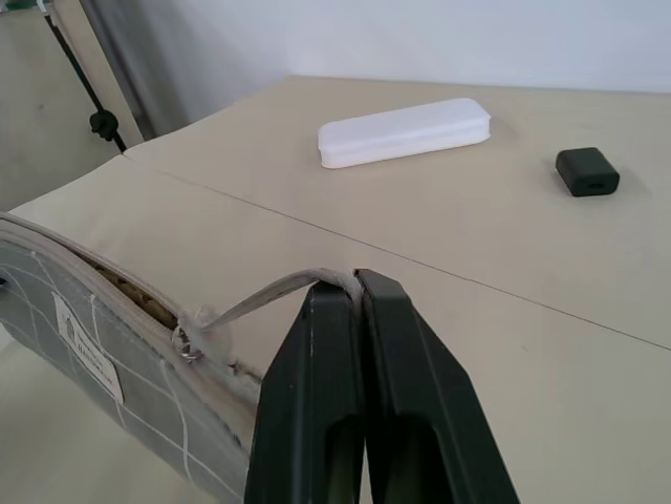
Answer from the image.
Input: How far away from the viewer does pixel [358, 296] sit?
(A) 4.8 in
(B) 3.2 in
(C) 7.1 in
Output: (B) 3.2 in
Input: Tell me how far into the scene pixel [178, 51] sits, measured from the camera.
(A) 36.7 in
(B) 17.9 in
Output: (A) 36.7 in
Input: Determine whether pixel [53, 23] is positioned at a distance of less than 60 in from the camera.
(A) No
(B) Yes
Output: (B) Yes
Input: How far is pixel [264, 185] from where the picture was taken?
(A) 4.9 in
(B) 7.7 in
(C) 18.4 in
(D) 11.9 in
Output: (C) 18.4 in
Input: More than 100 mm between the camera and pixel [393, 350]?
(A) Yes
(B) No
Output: (B) No
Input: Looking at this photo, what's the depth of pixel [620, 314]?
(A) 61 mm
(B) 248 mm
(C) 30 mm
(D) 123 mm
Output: (B) 248 mm
